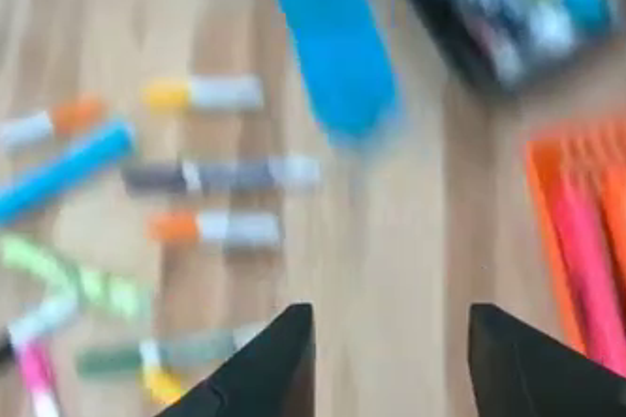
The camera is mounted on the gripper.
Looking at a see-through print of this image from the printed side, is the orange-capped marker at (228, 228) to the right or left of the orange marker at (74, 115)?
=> right
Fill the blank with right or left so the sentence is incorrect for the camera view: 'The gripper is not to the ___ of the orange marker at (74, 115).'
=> right
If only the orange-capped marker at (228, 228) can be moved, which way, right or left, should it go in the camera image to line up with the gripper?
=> right
